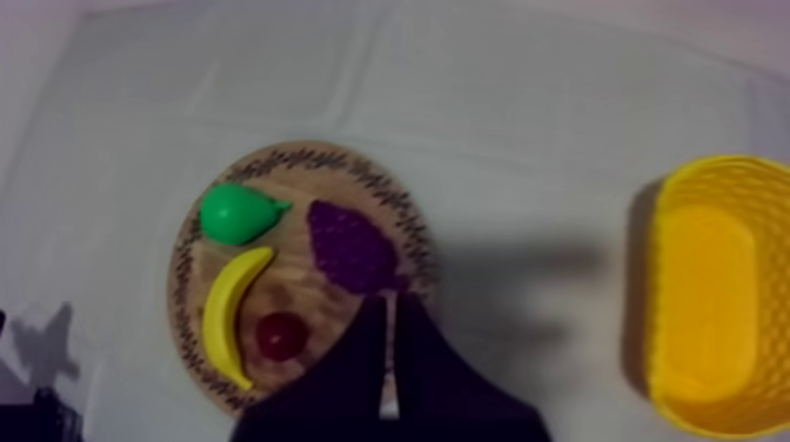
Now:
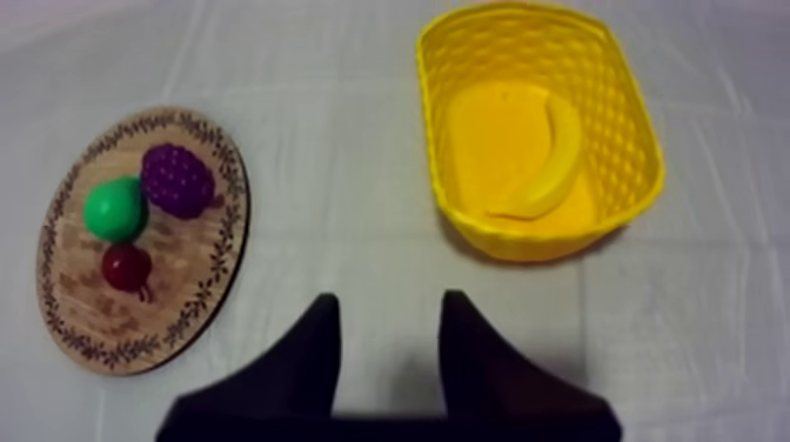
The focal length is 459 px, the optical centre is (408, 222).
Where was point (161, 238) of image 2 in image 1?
[328, 302]
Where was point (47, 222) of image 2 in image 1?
[181, 243]
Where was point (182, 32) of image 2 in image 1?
[350, 39]
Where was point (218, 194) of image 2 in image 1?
[400, 273]
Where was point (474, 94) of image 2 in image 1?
[678, 216]
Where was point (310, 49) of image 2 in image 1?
[511, 109]
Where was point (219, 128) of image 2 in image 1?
[405, 193]
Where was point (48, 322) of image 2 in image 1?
[184, 357]
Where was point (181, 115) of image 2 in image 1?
[356, 162]
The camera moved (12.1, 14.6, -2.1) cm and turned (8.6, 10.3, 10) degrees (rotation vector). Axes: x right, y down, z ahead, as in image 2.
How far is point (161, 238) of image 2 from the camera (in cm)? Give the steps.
Match in image 1: (328, 302)
Lens distortion: too large to triangulate
Depth by eye ≈ 42.7 cm
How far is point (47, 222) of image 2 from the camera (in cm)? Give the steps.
Match in image 1: (181, 243)
Lens distortion: too large to triangulate
Depth by eye ≈ 44.3 cm
